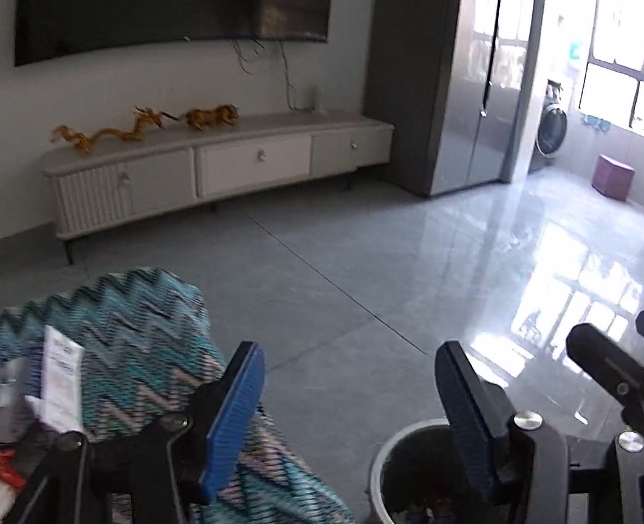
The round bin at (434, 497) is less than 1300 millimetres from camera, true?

Yes

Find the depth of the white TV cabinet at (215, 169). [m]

1.520 metres

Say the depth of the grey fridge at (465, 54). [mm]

1639 millimetres

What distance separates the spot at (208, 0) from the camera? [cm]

129.8 centimetres

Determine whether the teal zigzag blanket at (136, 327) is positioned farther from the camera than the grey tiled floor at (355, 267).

No

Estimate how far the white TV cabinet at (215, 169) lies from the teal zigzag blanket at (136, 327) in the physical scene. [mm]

1232 millimetres

